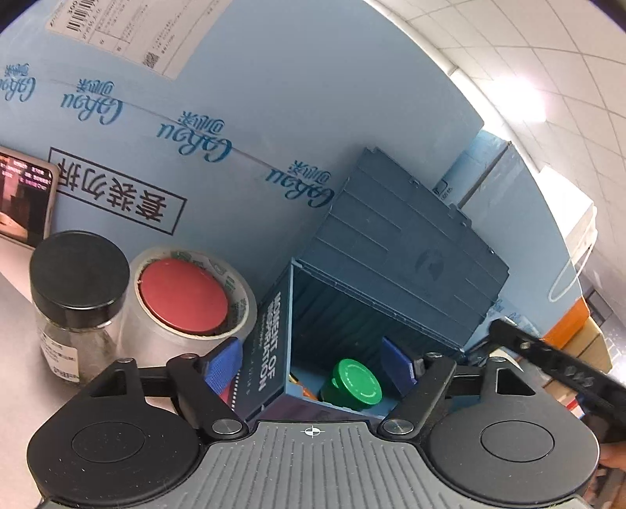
I need the actual distance from the black lid seen at (x=78, y=297) to the tape roll seen at (x=153, y=331), not the on-screen one. I need it in centimeters. Leave out the unit.

5.2

I need the actual distance from the green cap seen at (x=357, y=382) to the carton seen at (x=234, y=98), not the on-screen one. I need it in centimeters. Leave out the unit.

23.5

I need the actual distance from the red cap seen at (x=183, y=299) to the surface at (x=534, y=238), not the on-screen one. I need it in centimeters. Leave out the unit.

35.6

I need the actual distance from the surface at (x=358, y=229) to the surface at (x=502, y=233), not the on-screen one. I need it in centimeters. Leave out the unit.

16.7

I need the actual distance from the surface at (x=335, y=395) to the surface at (x=356, y=125), not the on-screen one. I need it in centimeters. Leave out the unit.

21.2

I need the actual distance from the surface at (x=119, y=123) to the surface at (x=375, y=191), not the on-screen one. I need it in centimeters. Leave out the unit.

19.1

How far into the scene is the black lid seen at (x=78, y=297), counting from the camera (centimeters)? Leave out the unit.

10.1

If I'm looking through this camera, how far away is the carton seen at (x=234, y=98) (centimeters)? Leave out the unit.

16.3

